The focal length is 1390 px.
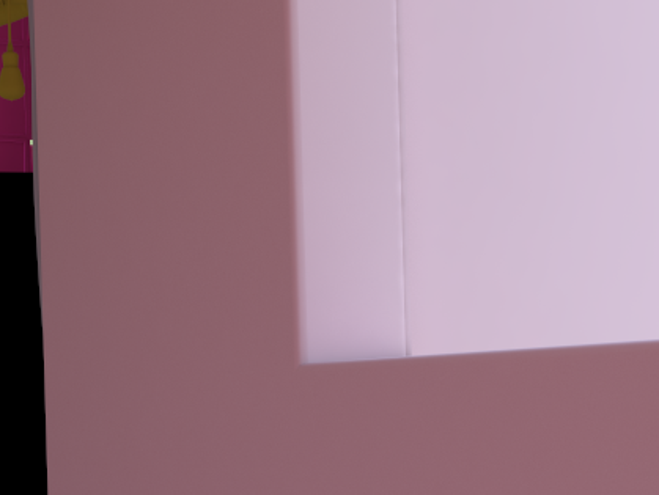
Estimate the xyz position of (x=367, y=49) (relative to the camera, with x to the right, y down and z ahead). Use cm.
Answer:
(7, -36, 265)

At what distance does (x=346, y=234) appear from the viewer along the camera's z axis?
2590 millimetres

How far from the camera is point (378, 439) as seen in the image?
2.27 meters

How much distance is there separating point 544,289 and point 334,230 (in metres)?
0.56

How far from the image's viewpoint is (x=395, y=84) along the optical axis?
8.78ft

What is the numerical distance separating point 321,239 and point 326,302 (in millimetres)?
115

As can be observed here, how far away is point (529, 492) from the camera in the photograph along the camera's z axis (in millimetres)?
1934

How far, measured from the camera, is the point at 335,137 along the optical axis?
260cm

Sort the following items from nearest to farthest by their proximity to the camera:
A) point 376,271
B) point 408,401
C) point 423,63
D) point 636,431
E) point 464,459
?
point 636,431 → point 464,459 → point 408,401 → point 376,271 → point 423,63

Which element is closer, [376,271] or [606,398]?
[606,398]

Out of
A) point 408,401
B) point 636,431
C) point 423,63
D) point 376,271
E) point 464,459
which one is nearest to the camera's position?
point 636,431

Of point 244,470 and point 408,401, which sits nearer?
point 408,401

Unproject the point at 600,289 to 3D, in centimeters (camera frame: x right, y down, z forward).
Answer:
(57, 9, 298)

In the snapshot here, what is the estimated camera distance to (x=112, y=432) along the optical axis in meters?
3.28

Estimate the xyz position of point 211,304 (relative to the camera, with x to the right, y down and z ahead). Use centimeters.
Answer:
(-24, 11, 283)

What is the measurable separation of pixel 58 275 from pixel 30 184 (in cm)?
476

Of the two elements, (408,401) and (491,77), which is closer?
(408,401)

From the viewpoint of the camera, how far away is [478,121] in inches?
113

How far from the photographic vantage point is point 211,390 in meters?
2.82

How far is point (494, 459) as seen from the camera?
200cm

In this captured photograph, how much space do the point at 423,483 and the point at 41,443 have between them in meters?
6.00

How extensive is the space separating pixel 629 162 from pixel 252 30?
896 millimetres

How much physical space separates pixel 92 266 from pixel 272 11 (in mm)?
1039
